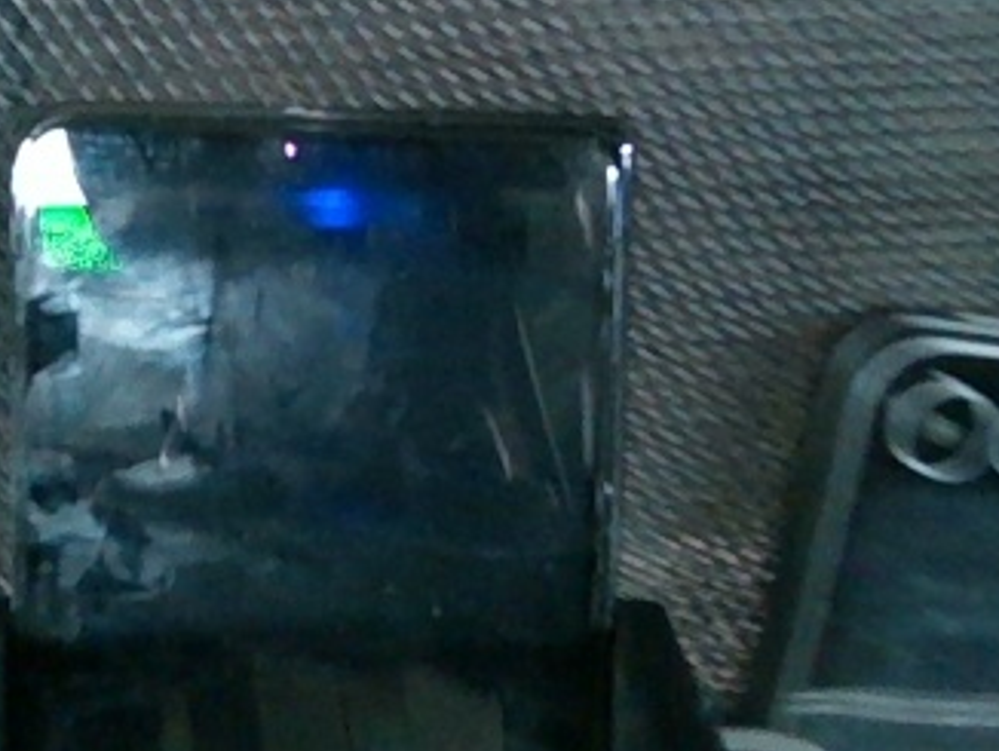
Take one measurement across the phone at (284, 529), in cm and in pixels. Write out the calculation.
Real span ≈ 7.0 cm
Opposite edges: (23, 528), (611, 532)
Span in the image = √((611 − 23)² + (532 − 528)²) = 588 px
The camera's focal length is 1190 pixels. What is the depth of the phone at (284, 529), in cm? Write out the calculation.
Depth = focal length × real span ÷ span in the image = 1190 × 7.0 ÷ 588 = 14.2 cm
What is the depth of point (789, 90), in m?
0.271
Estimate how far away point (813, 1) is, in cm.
26.6
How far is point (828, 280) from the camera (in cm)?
28.3
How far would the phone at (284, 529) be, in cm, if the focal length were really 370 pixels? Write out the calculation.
Depth = focal length × real span ÷ span in the image = 370 × 7.0 ÷ 588 = 4.4 cm
